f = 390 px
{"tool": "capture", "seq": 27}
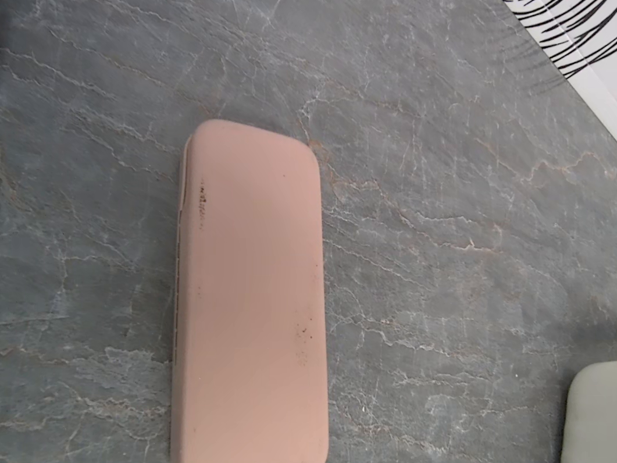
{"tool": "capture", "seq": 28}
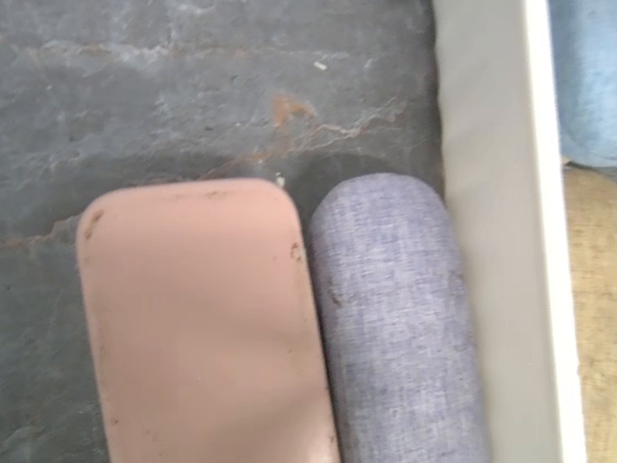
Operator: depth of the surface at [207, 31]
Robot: 6.5 inches
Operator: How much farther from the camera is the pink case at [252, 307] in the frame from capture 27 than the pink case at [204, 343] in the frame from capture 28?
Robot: 2.4 inches
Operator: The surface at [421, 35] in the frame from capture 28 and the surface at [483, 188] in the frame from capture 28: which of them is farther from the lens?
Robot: The surface at [421, 35] in the frame from capture 28
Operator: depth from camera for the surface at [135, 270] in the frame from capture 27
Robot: 7.5 inches
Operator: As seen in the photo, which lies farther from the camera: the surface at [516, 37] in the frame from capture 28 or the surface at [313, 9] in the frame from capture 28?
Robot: The surface at [313, 9] in the frame from capture 28
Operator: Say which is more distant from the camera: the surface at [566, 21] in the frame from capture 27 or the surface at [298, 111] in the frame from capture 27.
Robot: The surface at [566, 21] in the frame from capture 27
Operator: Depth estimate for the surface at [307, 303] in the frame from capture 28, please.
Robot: 5.2 inches
